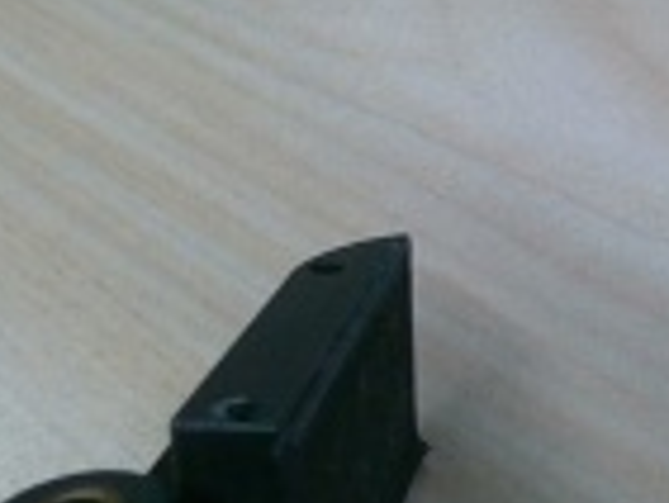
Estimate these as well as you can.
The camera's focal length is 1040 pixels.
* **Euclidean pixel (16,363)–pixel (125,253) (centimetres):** 1.6
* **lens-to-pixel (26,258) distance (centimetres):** 13.0
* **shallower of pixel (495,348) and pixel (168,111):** pixel (495,348)
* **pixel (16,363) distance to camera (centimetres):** 12.4
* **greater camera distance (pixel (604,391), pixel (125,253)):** pixel (125,253)
